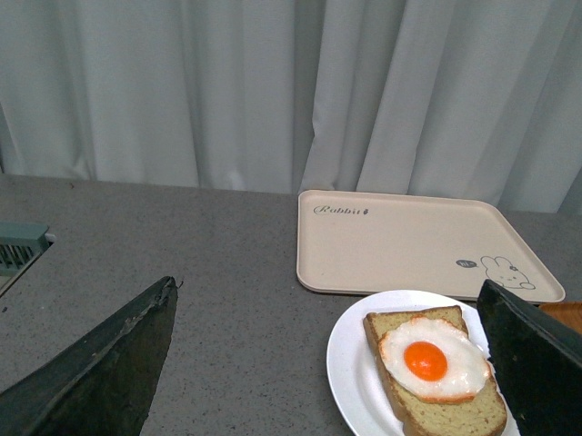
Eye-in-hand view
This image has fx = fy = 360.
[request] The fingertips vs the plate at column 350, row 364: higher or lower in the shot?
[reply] higher
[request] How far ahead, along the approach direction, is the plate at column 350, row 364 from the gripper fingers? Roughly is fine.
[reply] approx. 17 centimetres
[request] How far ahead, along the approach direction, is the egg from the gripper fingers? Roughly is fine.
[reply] approx. 16 centimetres
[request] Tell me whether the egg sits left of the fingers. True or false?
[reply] false
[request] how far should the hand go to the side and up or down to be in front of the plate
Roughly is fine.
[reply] 5 centimetres to the right and 25 centimetres down
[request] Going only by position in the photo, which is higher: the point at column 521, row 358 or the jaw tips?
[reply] the jaw tips
